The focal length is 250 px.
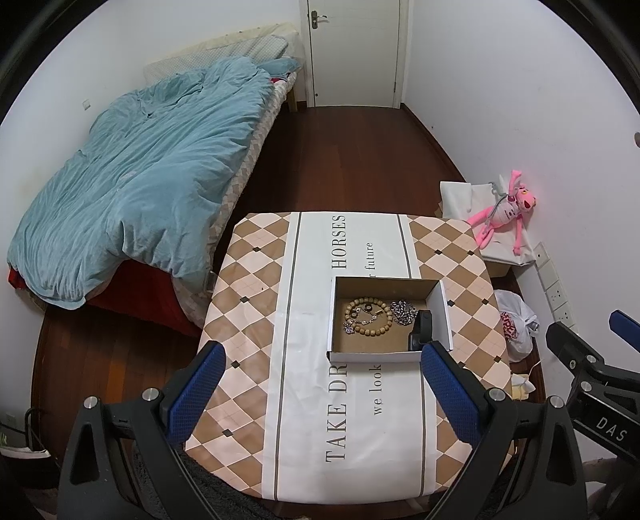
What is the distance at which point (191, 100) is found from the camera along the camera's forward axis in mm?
1048

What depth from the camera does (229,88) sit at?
0.925m

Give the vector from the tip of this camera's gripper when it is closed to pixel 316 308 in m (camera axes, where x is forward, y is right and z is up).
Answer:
(0.296, -0.009, -0.029)

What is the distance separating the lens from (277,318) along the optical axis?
1.368ft

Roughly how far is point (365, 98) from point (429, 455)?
2.609 m

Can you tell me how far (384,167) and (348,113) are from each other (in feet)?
3.192

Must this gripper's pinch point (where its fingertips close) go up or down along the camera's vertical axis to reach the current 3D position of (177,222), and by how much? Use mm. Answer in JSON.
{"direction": "up", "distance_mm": 133}

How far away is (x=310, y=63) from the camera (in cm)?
161.5

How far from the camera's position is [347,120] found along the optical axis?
5.995 feet

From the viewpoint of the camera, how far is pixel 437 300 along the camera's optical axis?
0.367 m

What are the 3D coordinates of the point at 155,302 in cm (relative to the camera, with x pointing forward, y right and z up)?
(54.3, -44.5, -8.0)

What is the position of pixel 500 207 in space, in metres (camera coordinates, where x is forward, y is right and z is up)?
(0.766, 0.715, 0.261)

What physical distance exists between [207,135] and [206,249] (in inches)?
15.32

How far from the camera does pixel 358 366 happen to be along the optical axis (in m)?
0.368

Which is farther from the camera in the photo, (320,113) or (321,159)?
(320,113)

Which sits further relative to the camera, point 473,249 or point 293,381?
point 473,249

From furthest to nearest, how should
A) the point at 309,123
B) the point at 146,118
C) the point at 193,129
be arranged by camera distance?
the point at 309,123
the point at 146,118
the point at 193,129

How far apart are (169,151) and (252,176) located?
2.613ft

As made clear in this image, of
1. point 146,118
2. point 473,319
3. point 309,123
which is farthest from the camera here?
point 309,123

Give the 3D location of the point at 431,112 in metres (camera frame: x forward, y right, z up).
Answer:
(1.432, 0.832, 1.211)

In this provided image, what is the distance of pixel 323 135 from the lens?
1.669 m

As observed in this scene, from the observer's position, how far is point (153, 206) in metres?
0.398

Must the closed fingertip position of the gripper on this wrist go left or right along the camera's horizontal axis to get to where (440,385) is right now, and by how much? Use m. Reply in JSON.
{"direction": "right", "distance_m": 0.051}

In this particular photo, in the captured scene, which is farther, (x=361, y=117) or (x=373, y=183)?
(x=361, y=117)

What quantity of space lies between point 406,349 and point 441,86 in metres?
1.744

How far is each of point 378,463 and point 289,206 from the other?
3.806 ft

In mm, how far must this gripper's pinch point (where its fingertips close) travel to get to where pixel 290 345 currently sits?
279
